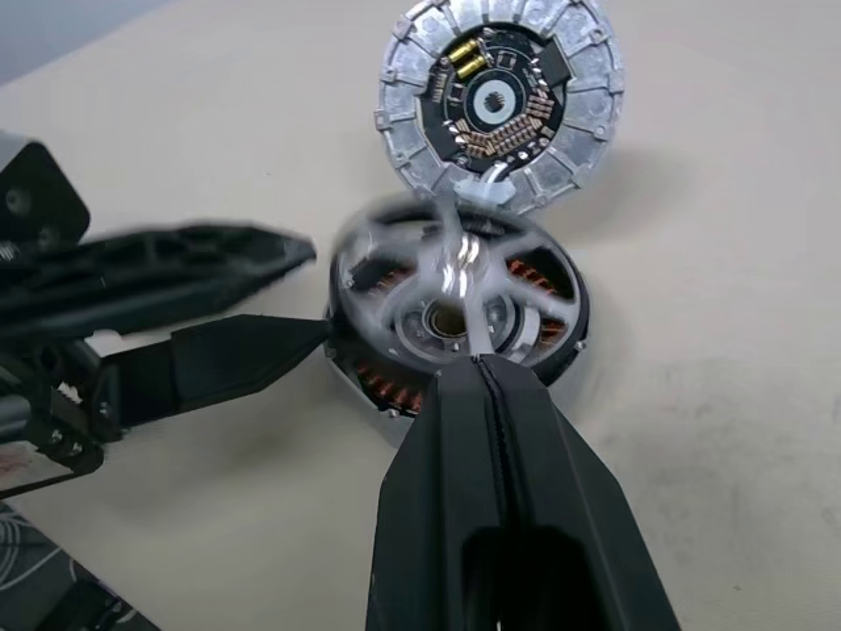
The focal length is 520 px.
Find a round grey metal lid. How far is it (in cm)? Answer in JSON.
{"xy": [497, 112], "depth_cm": 19.6}
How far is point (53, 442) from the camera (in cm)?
12.4
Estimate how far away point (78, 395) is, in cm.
14.3
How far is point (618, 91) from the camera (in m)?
0.180
